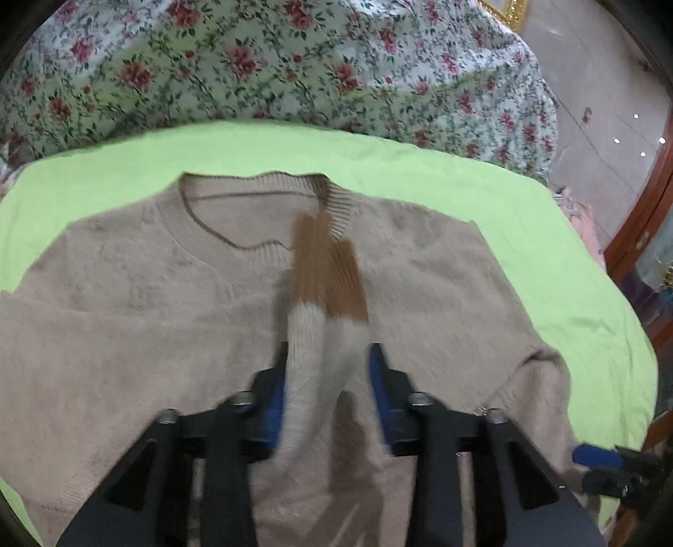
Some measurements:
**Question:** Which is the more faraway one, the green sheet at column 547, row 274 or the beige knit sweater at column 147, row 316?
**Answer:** The farther one is the green sheet.

